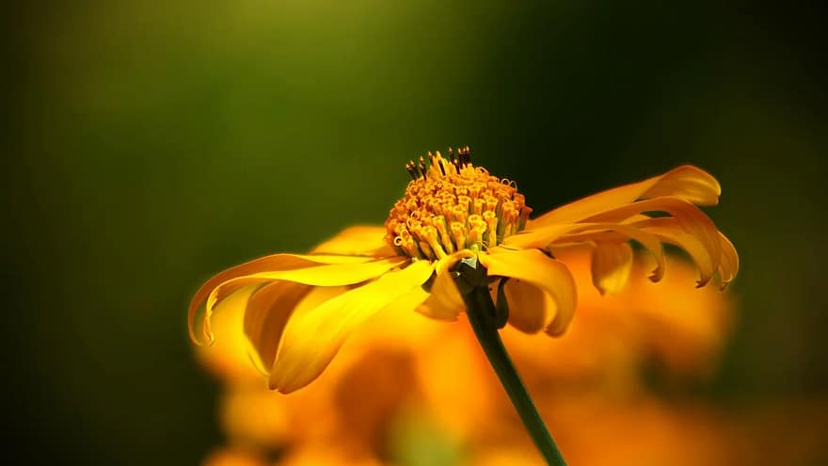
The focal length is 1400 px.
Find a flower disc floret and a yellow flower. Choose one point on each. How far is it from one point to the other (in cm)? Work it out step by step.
Flower disc floret: at (454, 209), depth: about 16.8 cm
Yellow flower: at (449, 237), depth: about 16.7 cm
Difference in the image plane: about 0.3 cm
Depth difference = 16.8 - 16.7 = 0.1 cm
Distance = sqrt(difference in the image plane^2 + depth difference^2) = sqrt(0.3^2 + 0.1^2) = 0.3 cm
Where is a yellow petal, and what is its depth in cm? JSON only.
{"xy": [303, 278], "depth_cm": 16.5}
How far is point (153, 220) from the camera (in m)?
0.224
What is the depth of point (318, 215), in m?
0.223
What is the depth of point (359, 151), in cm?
22.3
